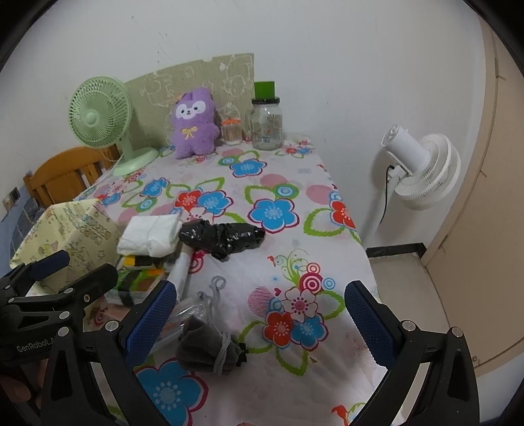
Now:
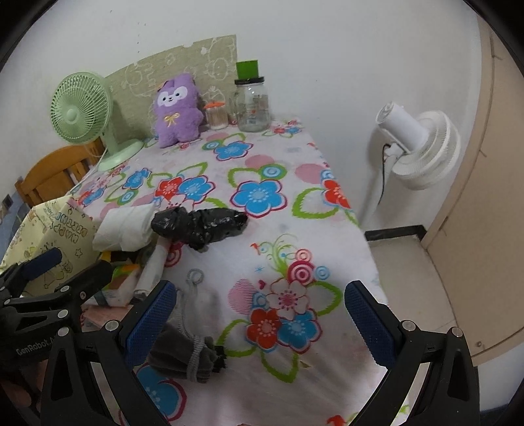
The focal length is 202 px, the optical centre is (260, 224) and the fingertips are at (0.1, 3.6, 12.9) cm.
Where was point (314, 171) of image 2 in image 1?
[323, 193]
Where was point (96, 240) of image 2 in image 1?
[121, 244]
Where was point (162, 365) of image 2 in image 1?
[193, 359]
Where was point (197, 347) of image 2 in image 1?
[225, 342]
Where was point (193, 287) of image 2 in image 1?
[216, 292]
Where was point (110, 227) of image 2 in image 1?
[136, 233]
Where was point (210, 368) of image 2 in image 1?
[235, 361]
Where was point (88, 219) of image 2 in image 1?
[112, 223]
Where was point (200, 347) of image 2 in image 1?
[227, 342]
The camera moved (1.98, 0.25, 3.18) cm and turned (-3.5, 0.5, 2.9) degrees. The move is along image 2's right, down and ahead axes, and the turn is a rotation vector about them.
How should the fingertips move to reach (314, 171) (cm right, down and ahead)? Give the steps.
Same point in image 1: (323, 193)
Lens distortion: small
Corrected for the turn = (323, 193) rotated by (3.5, -0.5, -2.9) degrees = (320, 177)
Shift in x = 320 - 314 = 6 px, too small to triangulate
Estimated depth ~ 32.5 cm
Right of the camera ~ 9.2 cm
Down from the camera ~ -8.9 cm
From the fingertips = (right, down, depth) - fingertips = (9.2, -8.9, 32.5) - (0.1, 3.6, 12.9) = (9.1, -12.5, 19.6) cm
If I closed now, would that point be between the fingertips? no
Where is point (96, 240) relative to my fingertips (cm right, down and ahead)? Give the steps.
Same point in image 1: (121, 244)
Lens distortion: too large to triangulate
Estimated depth ~ 19.0 cm
Right of the camera ~ -20.5 cm
Down from the camera ~ 2.0 cm
From the fingertips = (right, down, depth) - fingertips = (-20.5, 2.0, 19.0) - (0.1, 3.6, 12.9) = (-20.6, -1.6, 6.1) cm
If I closed now, would that point be between the fingertips? no
